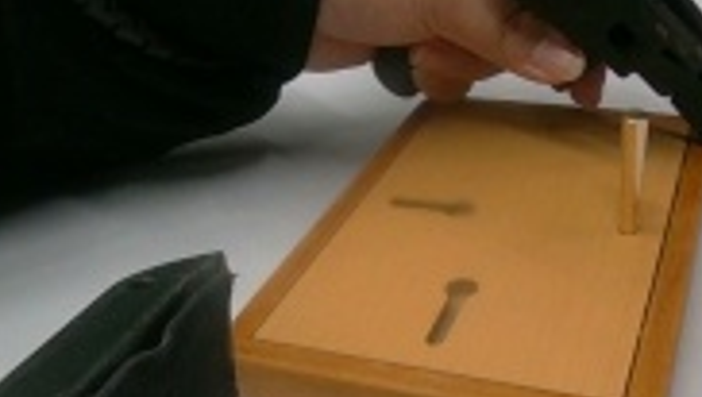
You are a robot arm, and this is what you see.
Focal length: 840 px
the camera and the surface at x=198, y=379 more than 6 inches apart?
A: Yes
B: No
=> B
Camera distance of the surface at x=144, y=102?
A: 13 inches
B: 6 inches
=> A
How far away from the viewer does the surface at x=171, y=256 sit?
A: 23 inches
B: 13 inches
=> B
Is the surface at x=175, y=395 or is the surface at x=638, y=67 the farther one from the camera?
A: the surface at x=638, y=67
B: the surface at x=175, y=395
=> A
